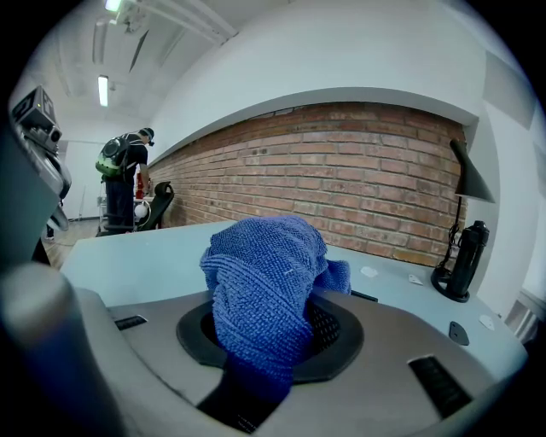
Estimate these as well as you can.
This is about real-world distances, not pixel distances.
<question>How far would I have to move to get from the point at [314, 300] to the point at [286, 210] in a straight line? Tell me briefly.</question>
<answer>They're about 582 mm apart.</answer>
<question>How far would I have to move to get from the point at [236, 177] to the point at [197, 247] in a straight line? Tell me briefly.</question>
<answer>They're about 565 mm apart.</answer>
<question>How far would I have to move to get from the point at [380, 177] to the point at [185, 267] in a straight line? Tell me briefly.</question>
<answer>They're about 722 mm apart.</answer>
